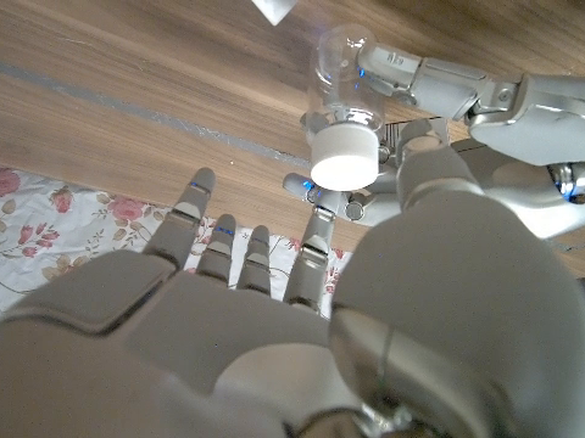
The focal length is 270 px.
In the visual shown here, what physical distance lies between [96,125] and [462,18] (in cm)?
40.6

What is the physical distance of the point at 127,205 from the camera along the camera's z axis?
0.525 metres

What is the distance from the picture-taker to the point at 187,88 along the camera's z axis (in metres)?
0.287

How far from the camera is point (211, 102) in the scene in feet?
0.991

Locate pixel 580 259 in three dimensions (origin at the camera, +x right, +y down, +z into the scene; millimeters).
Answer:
(612, 82, 599)

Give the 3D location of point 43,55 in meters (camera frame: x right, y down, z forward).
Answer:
(-0.247, -0.150, 0.263)

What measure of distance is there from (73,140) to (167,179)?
13.1cm

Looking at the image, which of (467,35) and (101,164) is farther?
(101,164)

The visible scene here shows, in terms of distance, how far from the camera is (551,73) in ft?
0.817

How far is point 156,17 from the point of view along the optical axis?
227 mm

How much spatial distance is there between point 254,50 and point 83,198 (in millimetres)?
452

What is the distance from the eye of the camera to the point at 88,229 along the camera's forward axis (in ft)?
1.599

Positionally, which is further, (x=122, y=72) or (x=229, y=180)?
(x=229, y=180)

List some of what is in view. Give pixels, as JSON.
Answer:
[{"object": "clear medicine bottle", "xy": [340, 74]}]

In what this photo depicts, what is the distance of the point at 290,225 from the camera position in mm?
569

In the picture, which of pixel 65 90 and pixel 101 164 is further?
pixel 101 164

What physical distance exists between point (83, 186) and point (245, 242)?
1.057 ft

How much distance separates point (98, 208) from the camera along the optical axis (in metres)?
0.503
